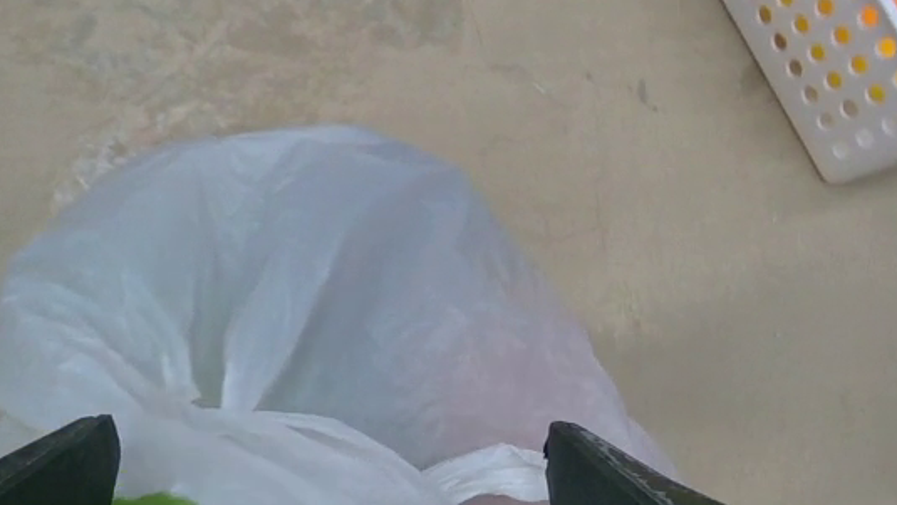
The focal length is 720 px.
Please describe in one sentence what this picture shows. A translucent whitish plastic bag lies on a worn beige surface between two dark gripper fingers, with part of a white perforated container visible in the upper right corner.
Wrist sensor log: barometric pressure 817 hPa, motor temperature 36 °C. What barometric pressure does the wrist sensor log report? The reported barometric pressure is 817 hPa.
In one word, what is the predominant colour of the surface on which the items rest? Beige
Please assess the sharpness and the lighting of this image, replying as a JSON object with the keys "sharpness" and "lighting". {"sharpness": "slightly soft", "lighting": "diffuse"}
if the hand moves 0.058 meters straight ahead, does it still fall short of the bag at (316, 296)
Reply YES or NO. YES
